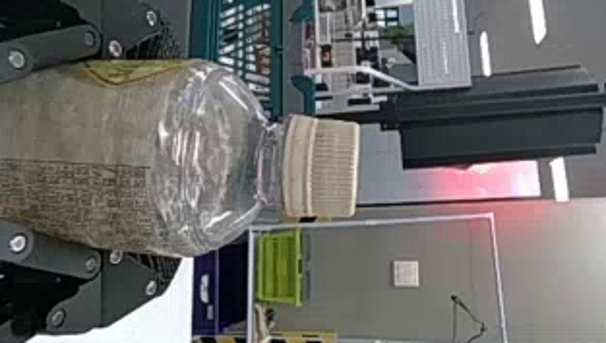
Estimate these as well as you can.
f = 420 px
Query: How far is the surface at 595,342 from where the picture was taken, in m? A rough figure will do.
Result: 1.85
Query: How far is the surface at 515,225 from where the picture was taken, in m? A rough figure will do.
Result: 2.02
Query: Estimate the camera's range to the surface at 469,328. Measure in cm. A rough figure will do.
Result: 200
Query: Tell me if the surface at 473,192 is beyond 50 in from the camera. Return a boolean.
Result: True
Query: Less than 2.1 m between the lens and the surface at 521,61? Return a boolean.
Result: False
